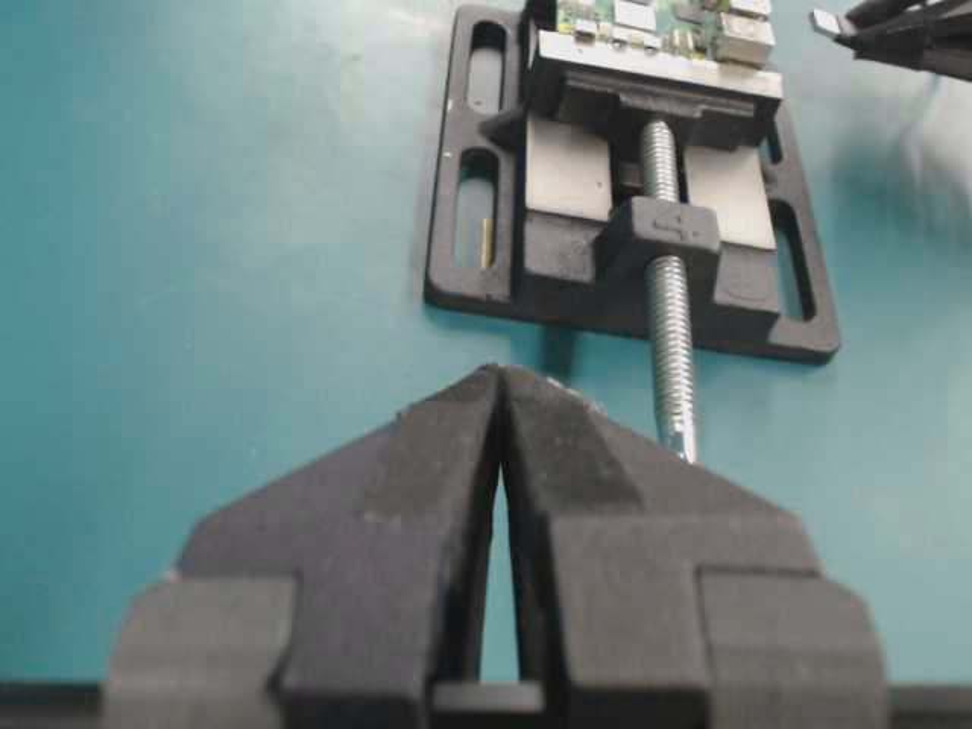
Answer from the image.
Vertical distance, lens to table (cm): 27.6
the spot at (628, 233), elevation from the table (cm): 5.0
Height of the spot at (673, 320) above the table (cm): 4.6
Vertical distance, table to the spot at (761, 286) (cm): 2.9
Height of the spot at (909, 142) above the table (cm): 0.0
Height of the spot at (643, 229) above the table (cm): 5.3
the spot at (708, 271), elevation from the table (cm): 4.3
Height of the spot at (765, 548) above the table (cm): 21.9
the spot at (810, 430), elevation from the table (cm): 0.0
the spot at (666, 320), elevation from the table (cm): 4.5
